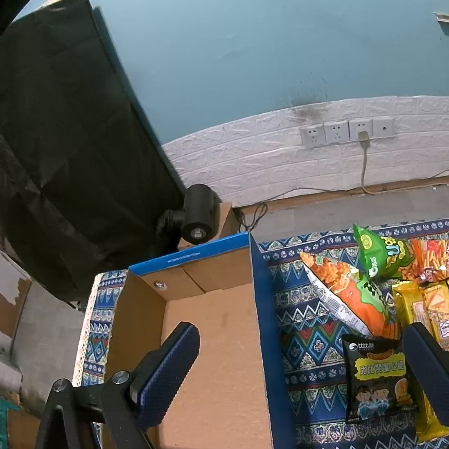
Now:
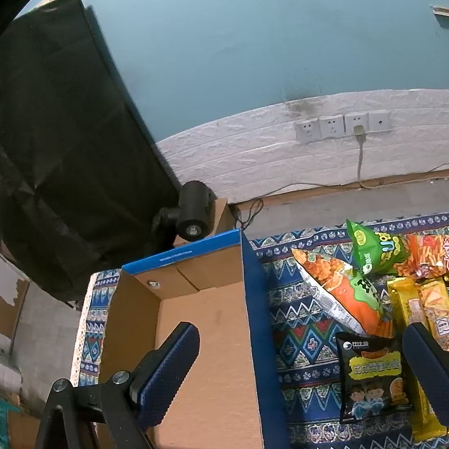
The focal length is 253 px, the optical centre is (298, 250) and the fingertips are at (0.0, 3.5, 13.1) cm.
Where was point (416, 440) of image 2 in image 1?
[420, 440]
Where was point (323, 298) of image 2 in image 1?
[330, 300]
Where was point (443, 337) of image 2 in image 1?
[447, 340]
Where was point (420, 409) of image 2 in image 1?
[424, 410]
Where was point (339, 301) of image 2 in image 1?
[346, 303]
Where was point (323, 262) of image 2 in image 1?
[331, 266]
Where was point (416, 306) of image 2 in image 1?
[420, 309]
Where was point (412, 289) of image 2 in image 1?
[416, 293]
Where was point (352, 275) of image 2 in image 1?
[358, 278]
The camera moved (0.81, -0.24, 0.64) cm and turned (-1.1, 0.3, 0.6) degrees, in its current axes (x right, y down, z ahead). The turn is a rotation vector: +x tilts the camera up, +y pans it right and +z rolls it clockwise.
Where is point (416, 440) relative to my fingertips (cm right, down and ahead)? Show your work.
Same point in image 1: (420, 440)
Lens distortion: too large to triangulate
Depth: about 21.0 cm
Right of the camera: about 13.8 cm
Down from the camera: about 22.2 cm
From the fingertips = (right, down, depth) - fingertips = (13.8, 22.2, 21.0) - (0.0, 3.5, 13.1) = (13.8, 18.7, 7.9) cm
Between the fingers? no
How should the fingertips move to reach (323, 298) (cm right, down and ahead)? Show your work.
Same point in image 1: (330, 300)
Lens distortion: small
Without the rotation = (330, 300) rotated by (1.1, -0.3, -0.6) degrees = (329, 295)
Shift in x = 329 - 323 = 6 px, too small to triangulate
Depth: about 30.7 cm
Right of the camera = (x - centre x) * depth / focal length = (323 - 298) * 30.7 / 253 = 3.0 cm
Down from the camera = (y - centre y) * depth / focal length = (298 - 250) * 30.7 / 253 = 5.8 cm
From the fingertips = (right, down, depth) - fingertips = (3.0, 5.8, 30.7) - (0.0, 3.5, 13.1) = (3.0, 2.3, 17.6) cm
Between the fingers? no
